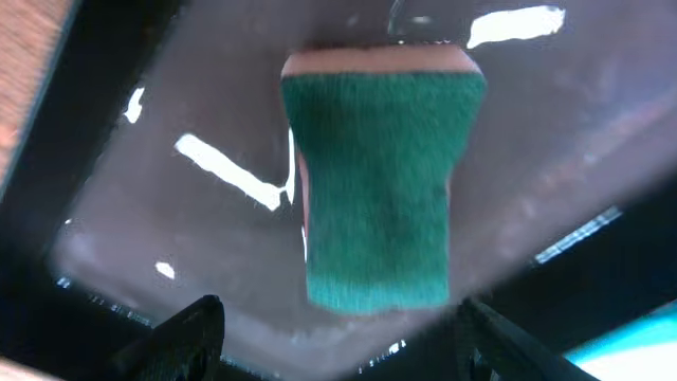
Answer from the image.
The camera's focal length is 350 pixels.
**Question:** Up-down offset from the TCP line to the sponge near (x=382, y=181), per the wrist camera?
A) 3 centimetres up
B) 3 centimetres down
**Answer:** A

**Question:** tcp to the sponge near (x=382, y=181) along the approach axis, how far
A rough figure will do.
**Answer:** 3 centimetres

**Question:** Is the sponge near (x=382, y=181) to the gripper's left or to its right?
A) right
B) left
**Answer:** A

